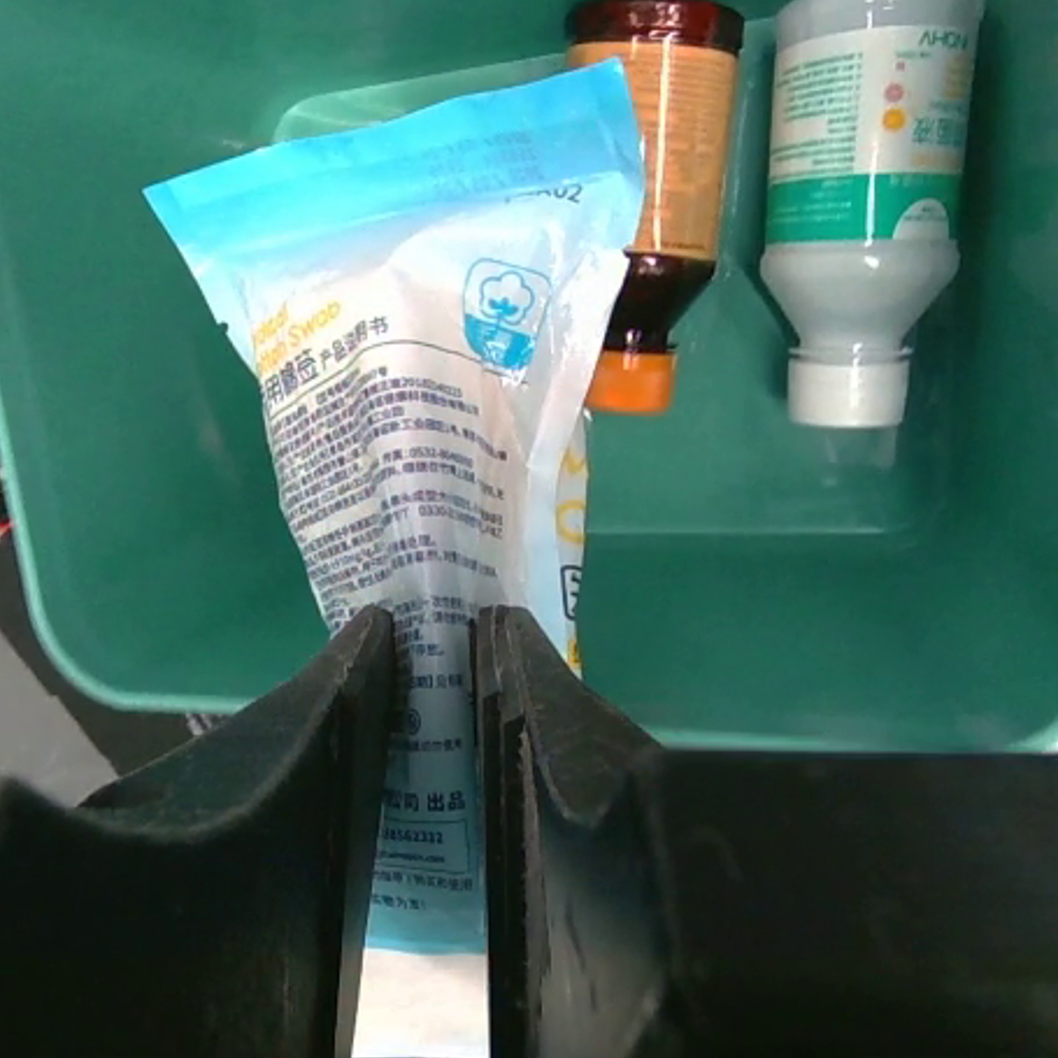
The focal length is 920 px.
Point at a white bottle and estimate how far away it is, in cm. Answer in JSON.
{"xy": [873, 73], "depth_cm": 19.7}
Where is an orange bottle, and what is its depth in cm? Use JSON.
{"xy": [677, 45], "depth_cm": 21.0}
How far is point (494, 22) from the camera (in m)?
0.232
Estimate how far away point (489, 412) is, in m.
0.150
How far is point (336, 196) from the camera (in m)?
0.158
